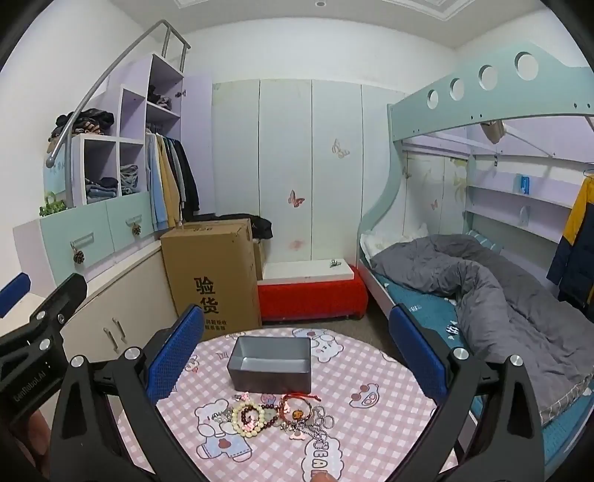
Report the depth value at the spot at pixel (245, 244).
Options: 1.12 m | 1.74 m | 0.72 m | 0.46 m
=> 1.12 m
What is the true 3D distance from the spot at pixel (220, 95) to the spot at pixel (245, 244)?
Options: 2.30 m | 1.21 m
=> 1.21 m
Quick one: the spot at pixel (221, 181) nearer the lens than the spot at pixel (131, 298)?
Options: No | Yes
=> No
How far does the camera sit from the spot at pixel (314, 196)?
Options: 3.49 m | 1.69 m
=> 1.69 m
